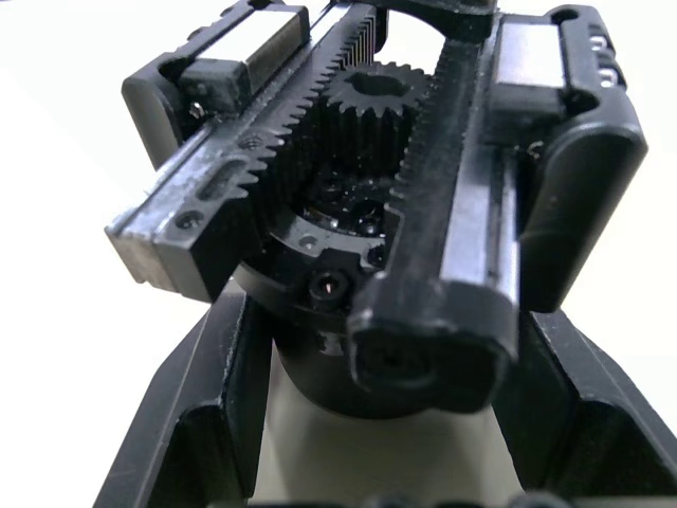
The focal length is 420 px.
Operator: What's the z-distance of the point at 299,412 from the camera in centimeters? A rough figure will do.
Robot: 9 cm
Operator: Please tell me the depth of the point at 157,306 as seen from the camera. [centimeters] A rough figure will do.
Robot: 11 cm
Operator: What distance separates the point at 599,47 from the camera in centimeters? A rough figure will do.
Robot: 6 cm
Operator: Check: the point at 239,430 nearer than 2.9 cm to camera? (yes/no)
Robot: no
Operator: Which is at a greater distance from the camera, the point at 613,369 or the point at 445,431?
Robot: the point at 445,431
Operator: How far does the camera sit from the point at 530,300 in centimeters? A rough figure will do.
Robot: 6 cm
Operator: Straight-line distance, the point at 239,430 to the point at 530,300 in centimeters? A rough figure will do.
Robot: 5 cm
